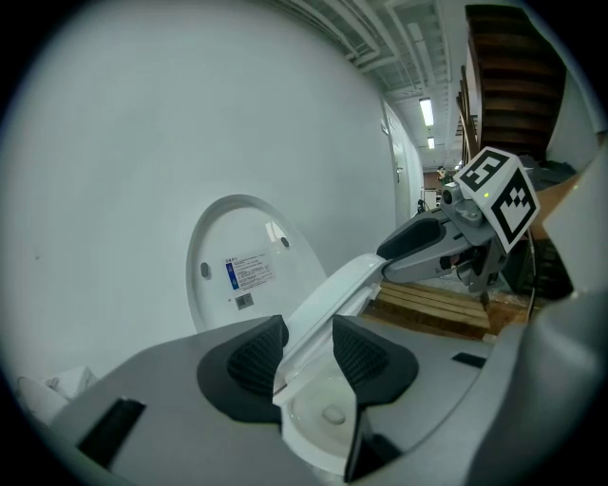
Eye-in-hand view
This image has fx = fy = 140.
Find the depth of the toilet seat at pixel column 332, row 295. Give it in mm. 107 millimeters
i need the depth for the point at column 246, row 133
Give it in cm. 43.9 centimeters
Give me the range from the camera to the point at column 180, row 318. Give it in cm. 34.4 centimeters
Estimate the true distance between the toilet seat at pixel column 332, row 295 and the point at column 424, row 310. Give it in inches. 43.2 inches
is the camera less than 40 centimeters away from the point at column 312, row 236 no
